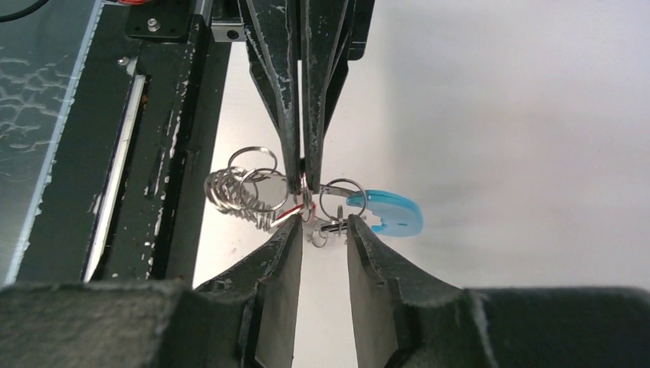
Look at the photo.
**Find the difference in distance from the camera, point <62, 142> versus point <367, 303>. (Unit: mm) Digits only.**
255

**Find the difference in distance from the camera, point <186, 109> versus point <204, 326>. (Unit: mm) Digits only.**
320

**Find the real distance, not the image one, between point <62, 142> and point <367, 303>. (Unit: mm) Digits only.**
389

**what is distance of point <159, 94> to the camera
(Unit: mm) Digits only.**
360

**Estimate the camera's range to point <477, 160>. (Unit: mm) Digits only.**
346

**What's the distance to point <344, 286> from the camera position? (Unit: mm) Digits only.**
307

